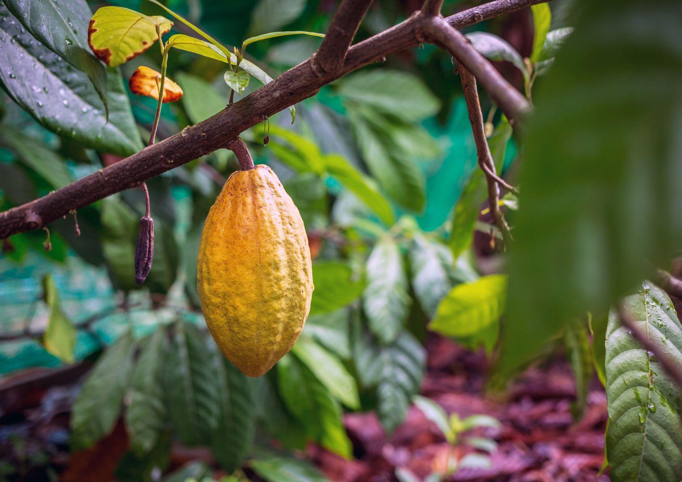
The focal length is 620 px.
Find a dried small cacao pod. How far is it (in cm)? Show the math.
Position in the image: (144, 250)
Edge pixels: (140, 284), (148, 216)
Span in pixels = √((148 − 140)² + (284 − 216)²) = 68 px
Physical span ≈ 5.7 cm
Distance = focal length × physical span ÷ span in pixels = 620 × 5.7 ÷ 68 = 52.0 cm
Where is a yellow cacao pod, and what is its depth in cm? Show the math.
Position in the image: (254, 270)
Edge pixels: (252, 168), (256, 375)
Span in pixels = √((256 − 252)² + (375 − 168)²) = 207 px
Physical span ≈ 15.1 cm
Distance = focal length × physical span ÷ span in pixels = 620 × 15.1 ÷ 207 = 45.2 cm
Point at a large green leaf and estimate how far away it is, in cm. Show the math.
Position in the image: (477, 193)
Edge pixels: (452, 253), (505, 119)
Span in pixels = √((505 − 452)² + (253 − 119)²) = 144 px
Physical span ≈ 15.6 cm
Distance = focal length × physical span ÷ span in pixels = 620 × 15.6 ÷ 144 = 67.2 cm
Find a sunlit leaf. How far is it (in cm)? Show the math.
Position in the image: (57, 325)
Edge pixels: (47, 275), (66, 362)
Span in pixels = √((66 − 47)² + (362 − 275)²) = 89 px
Physical span ≈ 12.5 cm
Distance = focal length × physical span ÷ span in pixels = 620 × 12.5 ÷ 89 = 87.1 cm
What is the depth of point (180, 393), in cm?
91.4
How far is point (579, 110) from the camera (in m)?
0.29
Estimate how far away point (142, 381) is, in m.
0.93
